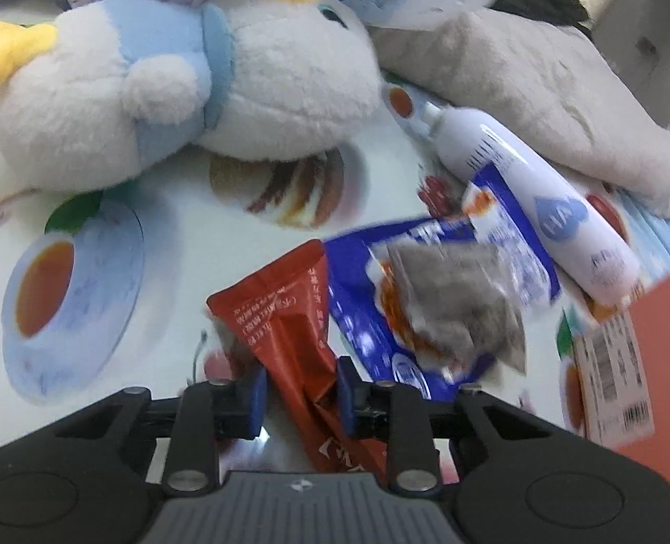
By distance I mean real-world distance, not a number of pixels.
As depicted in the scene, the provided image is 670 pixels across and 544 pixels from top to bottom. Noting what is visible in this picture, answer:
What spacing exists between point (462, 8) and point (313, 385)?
0.289 meters

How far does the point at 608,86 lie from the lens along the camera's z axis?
491 millimetres

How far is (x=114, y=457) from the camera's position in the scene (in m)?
0.058

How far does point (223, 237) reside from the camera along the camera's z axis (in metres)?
0.196

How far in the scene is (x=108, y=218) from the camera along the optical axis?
0.574 feet

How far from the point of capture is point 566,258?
27.5 centimetres

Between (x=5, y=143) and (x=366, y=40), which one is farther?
(x=366, y=40)

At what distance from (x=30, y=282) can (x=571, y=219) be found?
351mm

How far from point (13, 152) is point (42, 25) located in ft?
0.195

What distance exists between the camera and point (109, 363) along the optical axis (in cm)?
14.3

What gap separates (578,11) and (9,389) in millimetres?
944

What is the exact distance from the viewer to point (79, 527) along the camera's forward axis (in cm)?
3.9

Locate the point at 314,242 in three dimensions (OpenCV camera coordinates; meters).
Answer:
(-0.009, -0.013, 0.164)

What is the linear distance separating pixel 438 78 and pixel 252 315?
12.57 inches

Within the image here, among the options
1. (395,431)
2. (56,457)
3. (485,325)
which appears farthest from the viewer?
(485,325)

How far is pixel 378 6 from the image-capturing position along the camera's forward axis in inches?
8.70

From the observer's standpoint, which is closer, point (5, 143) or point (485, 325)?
point (5, 143)

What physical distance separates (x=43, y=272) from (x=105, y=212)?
0.047 metres

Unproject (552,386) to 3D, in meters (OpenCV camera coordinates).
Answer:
(0.152, 0.078, 0.231)

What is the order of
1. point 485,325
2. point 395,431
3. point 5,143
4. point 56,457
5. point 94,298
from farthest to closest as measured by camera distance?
point 485,325
point 94,298
point 5,143
point 395,431
point 56,457

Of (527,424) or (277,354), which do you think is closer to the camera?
(527,424)

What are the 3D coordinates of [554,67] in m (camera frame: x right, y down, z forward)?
(0.305, -0.276, 0.411)

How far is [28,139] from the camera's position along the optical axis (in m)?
0.110
